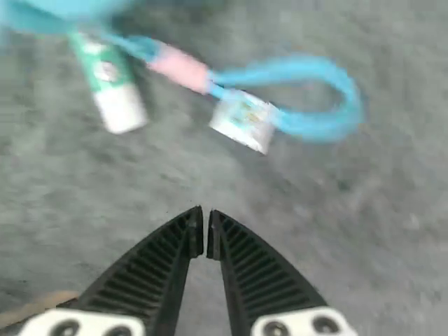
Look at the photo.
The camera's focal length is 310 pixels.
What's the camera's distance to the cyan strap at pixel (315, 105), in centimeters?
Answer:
18.9
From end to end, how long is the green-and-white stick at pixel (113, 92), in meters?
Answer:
0.053
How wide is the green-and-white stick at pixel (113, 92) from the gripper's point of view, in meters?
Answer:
0.022
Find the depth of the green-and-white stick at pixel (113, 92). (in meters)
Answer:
0.156
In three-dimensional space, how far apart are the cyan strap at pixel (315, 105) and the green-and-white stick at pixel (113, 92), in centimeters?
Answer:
11.4
